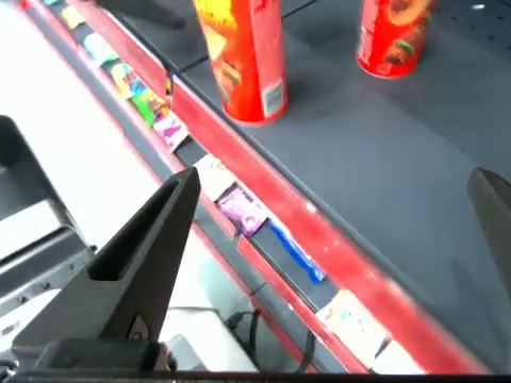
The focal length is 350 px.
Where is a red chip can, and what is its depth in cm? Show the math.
Location: (395, 19)
Opposite edges: (359, 32), (425, 41)
Apparent size = sqrt((425 - 359)**2 + (41 - 32)**2) = 67 px
Physical size ~ 6.6 cm
Distance = focal length * physical size / apparent size = 350 * 6.6 / 67 = 34.5 cm
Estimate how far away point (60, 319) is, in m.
0.07
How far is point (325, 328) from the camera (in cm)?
64.1
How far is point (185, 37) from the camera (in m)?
0.42
